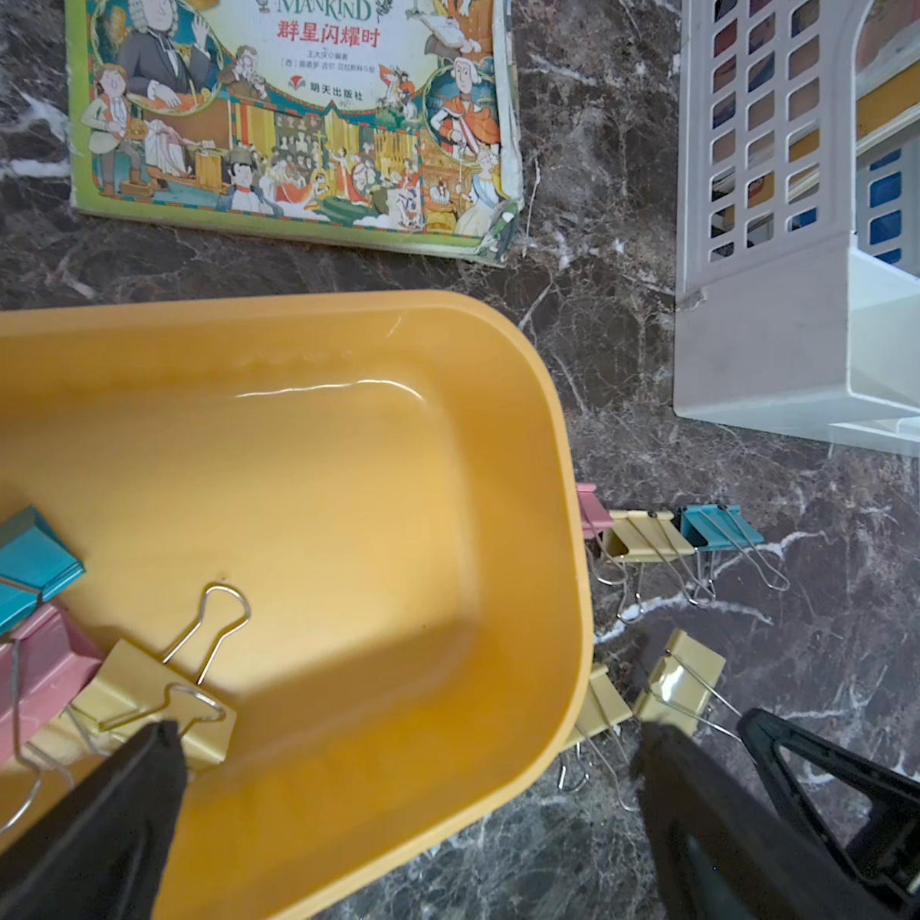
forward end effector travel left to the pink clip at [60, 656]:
52 millimeters
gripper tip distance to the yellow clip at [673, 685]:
253 millimeters
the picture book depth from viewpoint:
212 millimeters
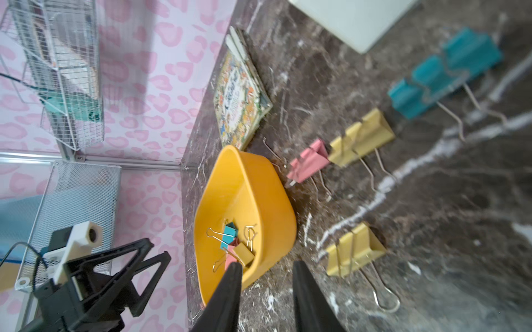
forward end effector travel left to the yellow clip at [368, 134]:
81 millimeters
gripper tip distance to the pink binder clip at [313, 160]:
126 millimeters
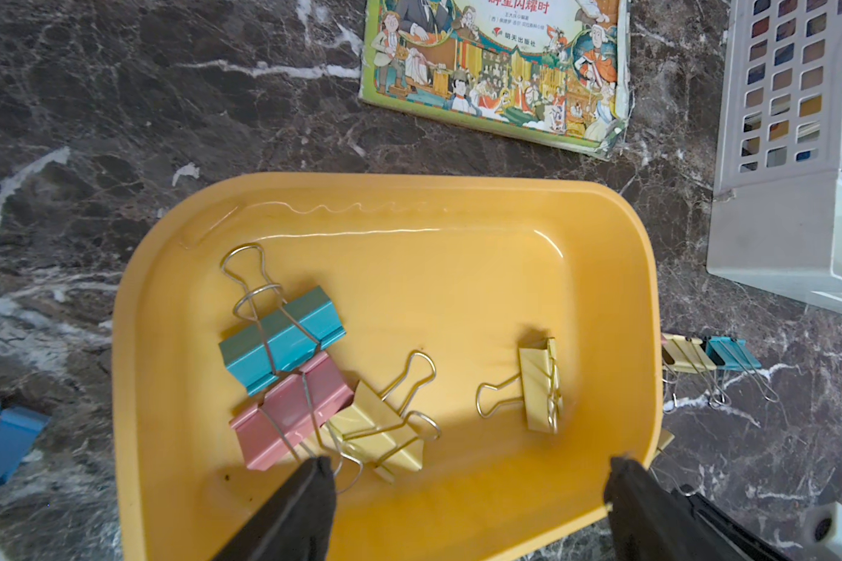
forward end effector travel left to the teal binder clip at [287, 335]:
89 millimeters
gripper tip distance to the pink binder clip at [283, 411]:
128 millimeters
